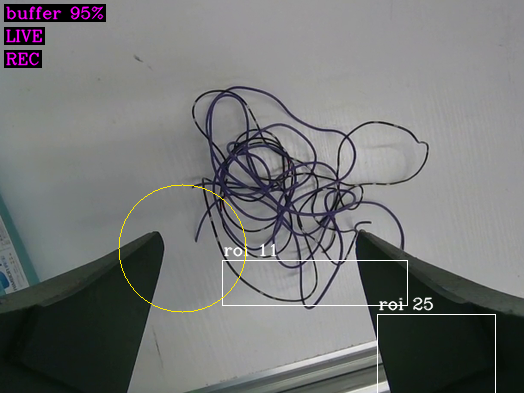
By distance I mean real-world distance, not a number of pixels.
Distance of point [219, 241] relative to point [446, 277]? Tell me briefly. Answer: The Euclidean distance from point [446, 277] to point [219, 241] measures 20.3 centimeters.
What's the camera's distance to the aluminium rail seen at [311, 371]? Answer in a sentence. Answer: Looking through the camera, the aluminium rail seen at [311, 371] is about 29.7 centimeters away.
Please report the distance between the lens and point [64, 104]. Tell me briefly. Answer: Point [64, 104] lies at roughly 25.5 centimeters from the camera.
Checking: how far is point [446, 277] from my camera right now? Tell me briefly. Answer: The camera sees point [446, 277] at a depth of 9.2 centimeters.
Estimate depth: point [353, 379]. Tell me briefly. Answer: The camera's distance to point [353, 379] comes out to 30.1 centimeters.
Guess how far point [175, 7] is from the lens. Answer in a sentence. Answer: Seen from the camera, point [175, 7] lies at a depth of 25.6 centimeters.
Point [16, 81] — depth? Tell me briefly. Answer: Point [16, 81] sits 25.0 centimeters from the camera.
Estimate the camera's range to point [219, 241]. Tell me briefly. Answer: Along the camera's viewing axis, point [219, 241] is 27.5 centimeters out.
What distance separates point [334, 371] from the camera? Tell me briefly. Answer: The distance from the camera to point [334, 371] is 29.9 centimeters.
